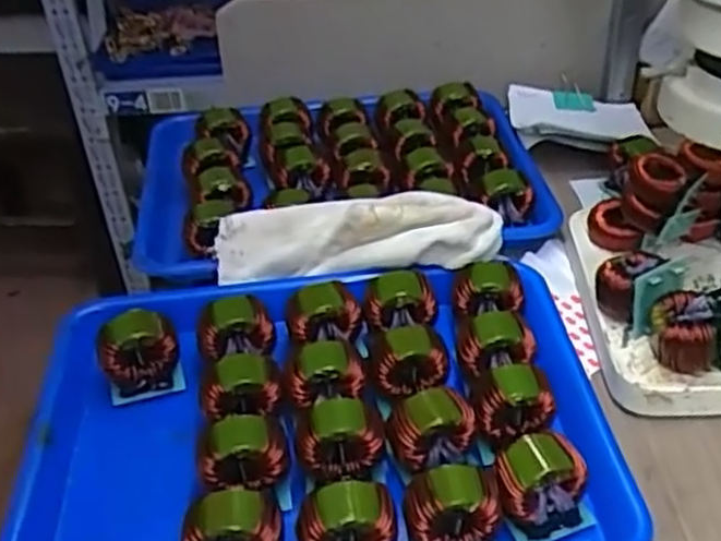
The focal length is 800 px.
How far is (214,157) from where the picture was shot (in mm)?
690

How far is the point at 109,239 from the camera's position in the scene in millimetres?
1808

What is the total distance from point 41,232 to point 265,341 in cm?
145.9

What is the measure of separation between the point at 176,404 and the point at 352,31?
1.517 feet

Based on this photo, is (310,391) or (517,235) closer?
(310,391)

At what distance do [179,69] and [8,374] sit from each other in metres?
0.921

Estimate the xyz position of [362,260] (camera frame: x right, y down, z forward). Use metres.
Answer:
(0.002, -0.007, 0.576)

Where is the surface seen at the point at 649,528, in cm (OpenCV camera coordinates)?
(14.9, 13.3, 40.8)

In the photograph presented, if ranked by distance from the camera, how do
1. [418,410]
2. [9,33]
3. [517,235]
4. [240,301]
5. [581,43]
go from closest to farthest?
[418,410] → [240,301] → [517,235] → [581,43] → [9,33]

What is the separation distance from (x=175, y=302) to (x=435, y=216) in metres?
0.193

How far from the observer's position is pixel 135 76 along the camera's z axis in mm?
1597

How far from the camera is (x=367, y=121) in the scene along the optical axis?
74.0 cm

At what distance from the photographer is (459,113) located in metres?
0.740

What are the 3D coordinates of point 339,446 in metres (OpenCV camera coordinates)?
(-0.011, 0.099, 0.451)

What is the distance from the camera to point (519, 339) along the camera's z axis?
19.25 inches

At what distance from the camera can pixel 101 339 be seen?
0.511 m

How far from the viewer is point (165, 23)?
174.0 cm

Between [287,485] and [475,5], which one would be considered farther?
[475,5]

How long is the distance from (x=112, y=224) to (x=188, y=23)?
462 millimetres

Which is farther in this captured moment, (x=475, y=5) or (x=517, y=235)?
(x=475, y=5)

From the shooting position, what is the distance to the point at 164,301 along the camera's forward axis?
56.8cm

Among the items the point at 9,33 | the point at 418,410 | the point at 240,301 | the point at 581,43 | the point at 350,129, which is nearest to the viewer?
the point at 418,410

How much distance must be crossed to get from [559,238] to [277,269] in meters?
0.228
